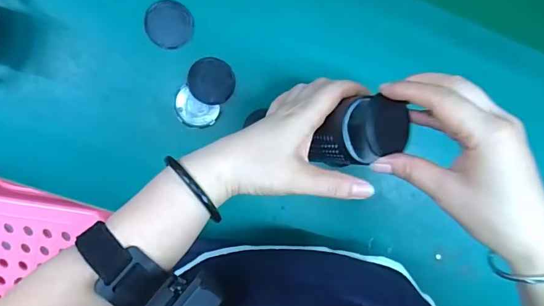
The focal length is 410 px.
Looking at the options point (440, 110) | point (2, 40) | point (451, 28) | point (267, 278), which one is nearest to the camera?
point (440, 110)

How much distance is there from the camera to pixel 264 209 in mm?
468

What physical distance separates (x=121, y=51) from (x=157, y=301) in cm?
27.8

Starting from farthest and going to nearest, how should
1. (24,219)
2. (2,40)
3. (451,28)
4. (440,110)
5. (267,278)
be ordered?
1. (24,219)
2. (451,28)
3. (2,40)
4. (267,278)
5. (440,110)

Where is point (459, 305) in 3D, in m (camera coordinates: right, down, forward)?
(0.226, 0.184, 0.492)

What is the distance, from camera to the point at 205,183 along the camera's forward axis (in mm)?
282

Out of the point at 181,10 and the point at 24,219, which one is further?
the point at 24,219

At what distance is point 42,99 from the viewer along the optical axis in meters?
0.431

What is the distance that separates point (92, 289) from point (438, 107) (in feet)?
0.794

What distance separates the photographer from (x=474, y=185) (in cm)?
25.3

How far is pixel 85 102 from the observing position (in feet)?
1.432

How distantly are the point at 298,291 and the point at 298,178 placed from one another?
0.098 metres

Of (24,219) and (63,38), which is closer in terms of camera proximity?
(63,38)

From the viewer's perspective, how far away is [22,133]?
1.400ft

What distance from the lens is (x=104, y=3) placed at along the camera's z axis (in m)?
0.441

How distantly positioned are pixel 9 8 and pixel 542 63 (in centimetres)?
61.0

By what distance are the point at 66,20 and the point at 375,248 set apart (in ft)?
1.414

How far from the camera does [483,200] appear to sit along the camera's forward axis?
0.252 metres

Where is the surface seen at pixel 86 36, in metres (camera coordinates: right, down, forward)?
(-0.199, -0.124, 0.437)

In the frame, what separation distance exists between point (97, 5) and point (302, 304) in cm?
37.0

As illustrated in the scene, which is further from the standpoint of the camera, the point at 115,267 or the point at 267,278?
the point at 267,278

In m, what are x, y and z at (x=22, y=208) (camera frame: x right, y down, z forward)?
(-0.433, 0.095, 0.708)

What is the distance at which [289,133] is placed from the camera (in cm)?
29.7
